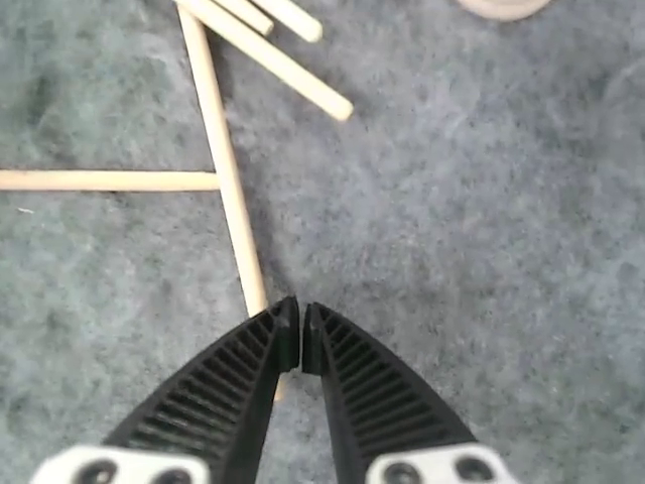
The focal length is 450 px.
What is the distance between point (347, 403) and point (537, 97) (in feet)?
0.337

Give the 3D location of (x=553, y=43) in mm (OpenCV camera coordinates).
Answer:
(65, -58, 133)

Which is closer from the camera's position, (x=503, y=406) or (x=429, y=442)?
(x=429, y=442)

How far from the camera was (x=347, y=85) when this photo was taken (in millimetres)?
130

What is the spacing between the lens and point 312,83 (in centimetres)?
12.2

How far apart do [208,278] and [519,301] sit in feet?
0.296

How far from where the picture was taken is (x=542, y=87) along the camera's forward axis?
0.133m

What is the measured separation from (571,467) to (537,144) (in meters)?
0.095

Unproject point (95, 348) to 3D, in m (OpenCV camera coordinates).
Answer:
(-0.066, 0.029, 0.126)

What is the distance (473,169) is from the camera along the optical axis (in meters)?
0.133

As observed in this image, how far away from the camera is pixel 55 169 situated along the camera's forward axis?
126mm

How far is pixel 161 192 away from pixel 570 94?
0.398 feet

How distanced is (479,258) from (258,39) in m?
0.087

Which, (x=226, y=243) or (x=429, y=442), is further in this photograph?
(x=226, y=243)

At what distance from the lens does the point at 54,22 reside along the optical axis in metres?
0.125

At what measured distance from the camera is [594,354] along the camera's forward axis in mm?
135

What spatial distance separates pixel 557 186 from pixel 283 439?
0.108 meters

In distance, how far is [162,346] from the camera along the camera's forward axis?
12.7 cm

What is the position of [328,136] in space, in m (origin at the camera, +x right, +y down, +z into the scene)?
(-0.001, -0.030, 0.130)

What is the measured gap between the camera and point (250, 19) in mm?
123
